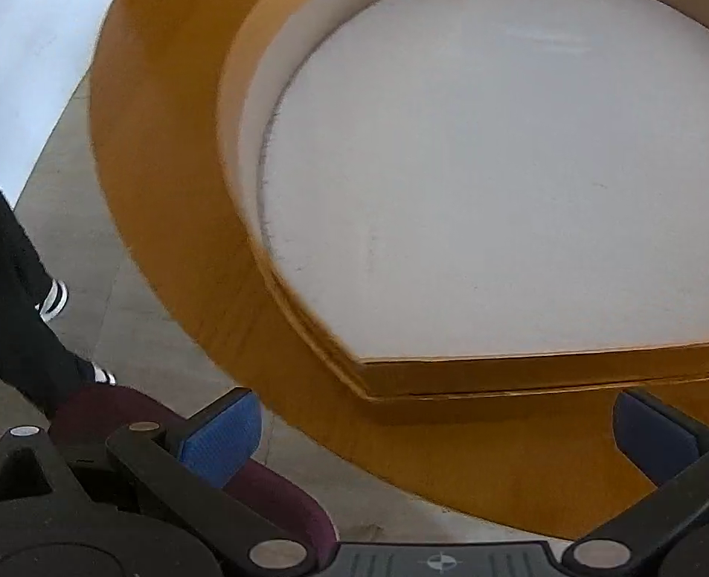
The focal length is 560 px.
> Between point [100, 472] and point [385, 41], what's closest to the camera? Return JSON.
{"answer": "point [100, 472]"}
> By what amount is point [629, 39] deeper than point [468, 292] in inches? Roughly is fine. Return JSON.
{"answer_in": 2}
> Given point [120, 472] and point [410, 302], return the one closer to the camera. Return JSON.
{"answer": "point [120, 472]"}
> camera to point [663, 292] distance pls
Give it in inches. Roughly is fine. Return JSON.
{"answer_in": 9}
